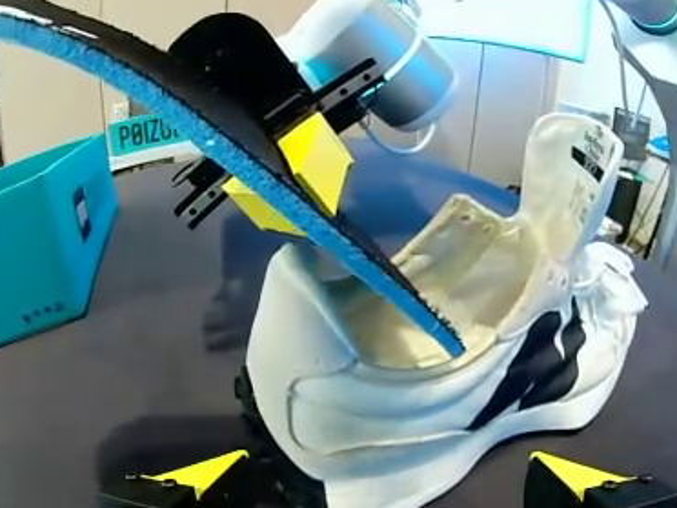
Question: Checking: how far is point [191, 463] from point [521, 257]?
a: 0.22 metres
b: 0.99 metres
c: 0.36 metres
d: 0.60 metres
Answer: a

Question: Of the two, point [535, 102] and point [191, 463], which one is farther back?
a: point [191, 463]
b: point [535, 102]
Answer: b

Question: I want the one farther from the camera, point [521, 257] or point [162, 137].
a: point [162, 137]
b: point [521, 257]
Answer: a

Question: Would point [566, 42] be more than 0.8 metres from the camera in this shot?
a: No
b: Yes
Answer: b

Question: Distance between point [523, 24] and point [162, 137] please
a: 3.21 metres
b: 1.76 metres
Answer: b

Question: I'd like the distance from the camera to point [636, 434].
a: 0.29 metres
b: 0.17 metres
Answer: b

